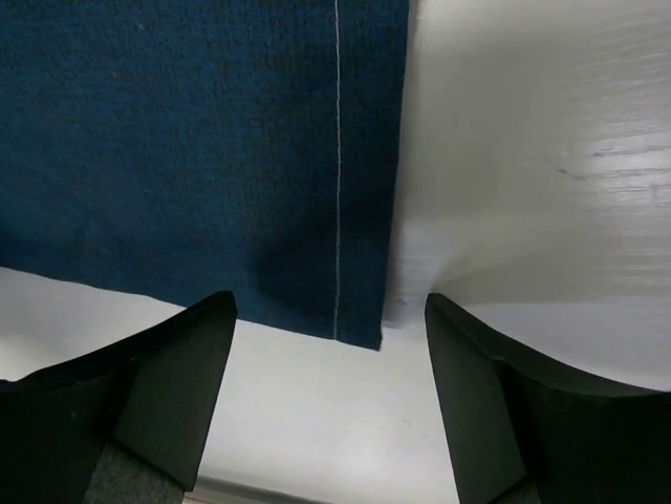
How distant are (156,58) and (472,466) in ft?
0.45

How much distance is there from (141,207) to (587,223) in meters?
0.15

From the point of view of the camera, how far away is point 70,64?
128 mm

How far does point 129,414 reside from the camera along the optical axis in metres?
0.08

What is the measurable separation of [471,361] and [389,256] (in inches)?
2.00

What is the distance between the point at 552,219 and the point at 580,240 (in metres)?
0.01

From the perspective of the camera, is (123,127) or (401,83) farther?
(123,127)

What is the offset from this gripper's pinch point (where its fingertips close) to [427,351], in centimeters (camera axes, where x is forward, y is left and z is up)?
(1.4, -3.9, -2.1)

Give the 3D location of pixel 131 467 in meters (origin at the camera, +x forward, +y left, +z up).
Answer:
(0.080, 0.042, -0.043)

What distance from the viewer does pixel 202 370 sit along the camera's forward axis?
11.8 cm

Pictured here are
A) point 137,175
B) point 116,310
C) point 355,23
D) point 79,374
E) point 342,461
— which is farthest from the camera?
point 342,461

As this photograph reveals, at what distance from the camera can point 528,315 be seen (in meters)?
0.14

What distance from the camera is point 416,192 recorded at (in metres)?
0.12

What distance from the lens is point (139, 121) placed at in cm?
13.3

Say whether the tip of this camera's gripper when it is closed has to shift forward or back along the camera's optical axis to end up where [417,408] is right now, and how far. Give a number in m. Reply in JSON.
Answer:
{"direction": "forward", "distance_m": 0.040}

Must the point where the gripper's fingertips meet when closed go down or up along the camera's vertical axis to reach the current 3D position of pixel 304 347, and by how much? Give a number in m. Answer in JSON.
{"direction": "down", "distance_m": 0.025}

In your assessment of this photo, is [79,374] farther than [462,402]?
No

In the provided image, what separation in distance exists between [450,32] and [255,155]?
0.07m

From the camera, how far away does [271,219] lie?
0.14 metres

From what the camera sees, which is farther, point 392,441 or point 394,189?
point 392,441

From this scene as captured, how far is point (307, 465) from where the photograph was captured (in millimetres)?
261

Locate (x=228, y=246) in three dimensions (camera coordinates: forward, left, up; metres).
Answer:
(0.157, 0.044, 0.001)

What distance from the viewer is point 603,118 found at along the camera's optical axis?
0.10 metres

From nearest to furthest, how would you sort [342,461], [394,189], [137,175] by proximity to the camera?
[394,189], [137,175], [342,461]

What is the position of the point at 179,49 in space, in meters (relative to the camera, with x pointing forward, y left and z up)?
(0.114, 0.046, 0.056)

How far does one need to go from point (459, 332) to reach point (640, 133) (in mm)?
64

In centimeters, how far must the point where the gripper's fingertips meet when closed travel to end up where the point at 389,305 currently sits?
2.3
